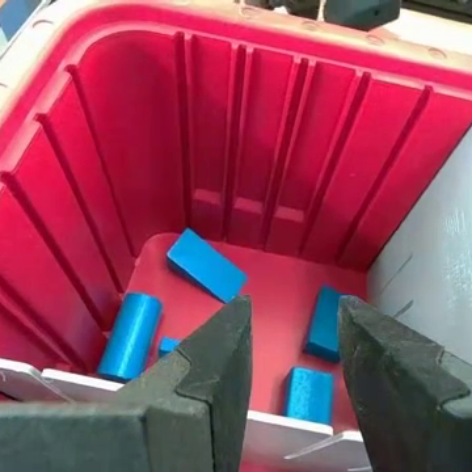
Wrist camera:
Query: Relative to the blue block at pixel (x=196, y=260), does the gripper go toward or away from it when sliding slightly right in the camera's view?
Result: away from
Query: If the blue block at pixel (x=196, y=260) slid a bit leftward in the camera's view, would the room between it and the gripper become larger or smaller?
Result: larger
